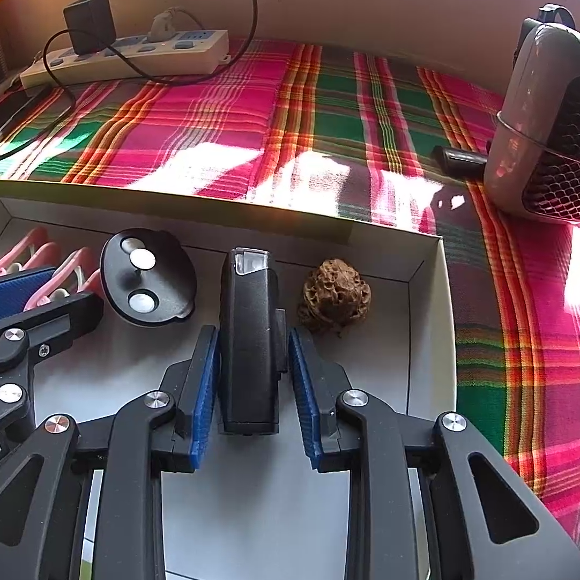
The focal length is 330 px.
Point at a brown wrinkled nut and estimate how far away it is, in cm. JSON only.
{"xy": [335, 294], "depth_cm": 11.2}
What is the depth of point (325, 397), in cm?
7.8
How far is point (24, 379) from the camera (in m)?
0.073
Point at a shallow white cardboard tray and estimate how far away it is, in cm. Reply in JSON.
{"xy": [258, 521], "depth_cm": 8.9}
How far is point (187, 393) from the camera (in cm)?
8.0
